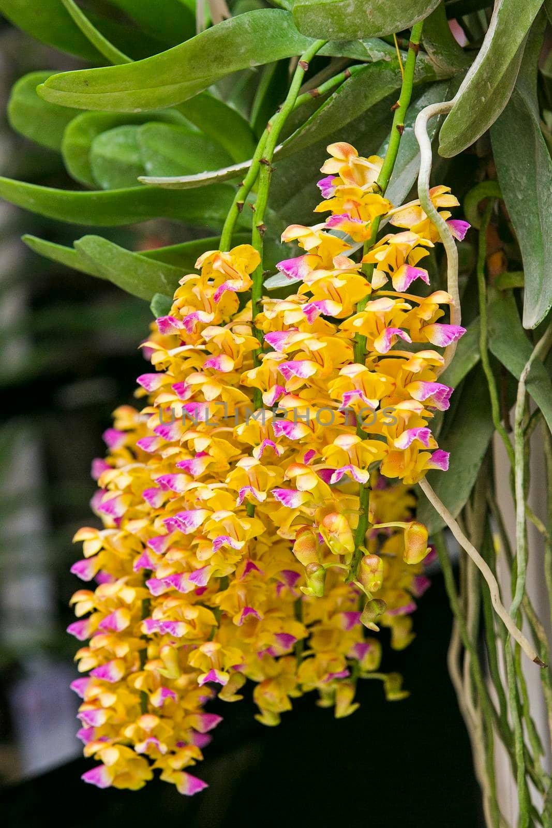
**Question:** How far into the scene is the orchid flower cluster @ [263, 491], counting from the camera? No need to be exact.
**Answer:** 38 cm or so.

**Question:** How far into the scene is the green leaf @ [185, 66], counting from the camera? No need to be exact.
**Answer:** 40 cm or so.

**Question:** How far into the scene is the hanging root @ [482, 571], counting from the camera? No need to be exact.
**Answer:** 39 cm or so.

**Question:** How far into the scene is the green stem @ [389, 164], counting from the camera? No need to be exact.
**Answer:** 38 cm or so.

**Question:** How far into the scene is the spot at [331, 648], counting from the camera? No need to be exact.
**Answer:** 48 cm or so.

